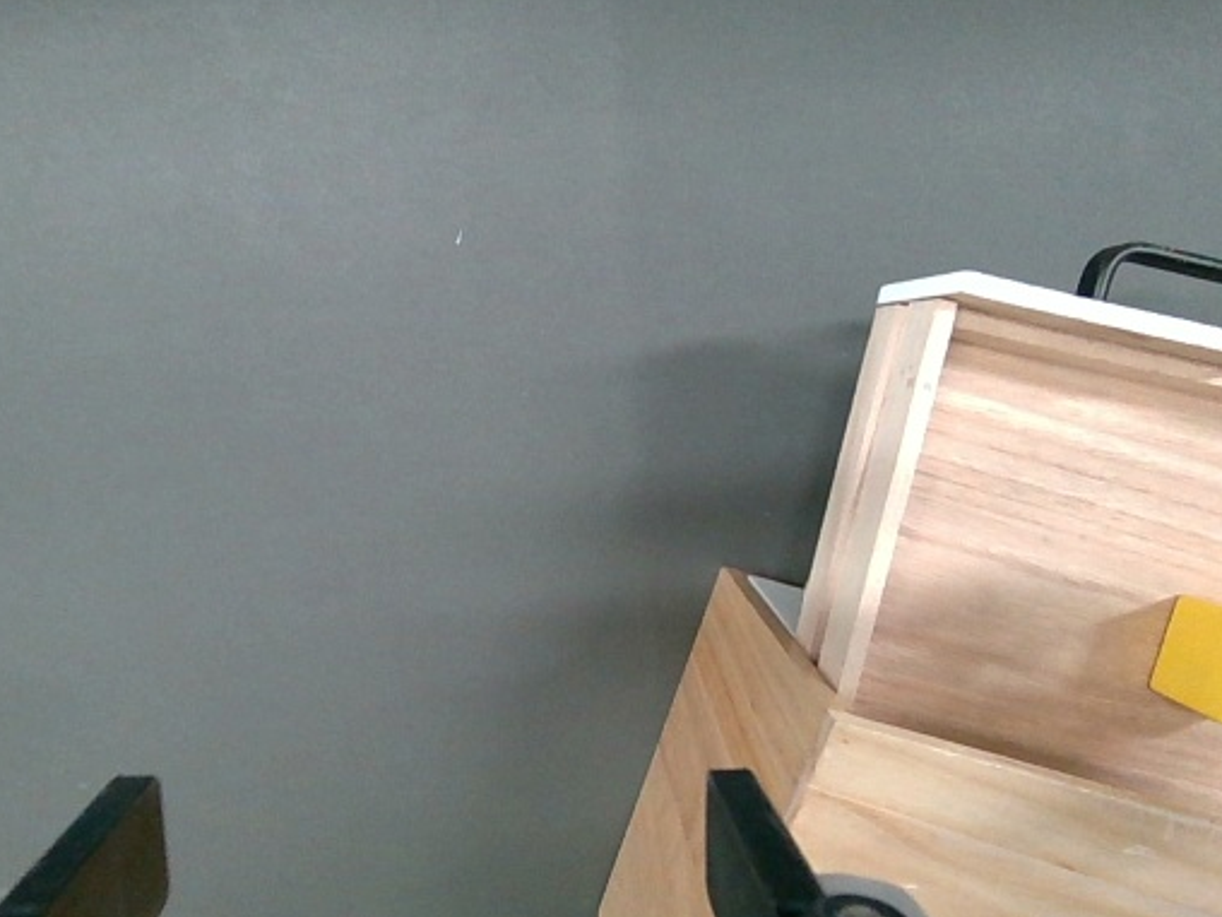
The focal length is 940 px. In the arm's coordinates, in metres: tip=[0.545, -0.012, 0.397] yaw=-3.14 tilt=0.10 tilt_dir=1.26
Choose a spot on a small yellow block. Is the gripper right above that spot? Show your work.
Small yellow block: at (1208, 653)
Going straight down, the gripper lands at: (502, 461)
Offset right in the picture: about 0.326 m
Offset up in the picture: about -0.070 m
Picture right, in the arm's axes = (cos(yaw), sin(yaw)) = (cos(-3.14), sin(-3.14)) = (-1.000, -0.002)
Picture up, in the arm's axes = (-sin(yaw), cos(yaw)) = (0.002, -1.000)
Move = offset right * picture right + offset up * picture up = 0.326 * (-1.000, -0.002) + (-0.070) * (0.002, -1.000) = (-0.326, 0.069) m
New position = tip + move = (0.545, -0.012) + (-0.326, 0.069) = (0.219, 0.057) m
Distance to move = sqrt((-0.326)^2 + 0.069^2) = 0.333 m
Lined up (within 0.02 m)? 0.333 >= 0.02, so no
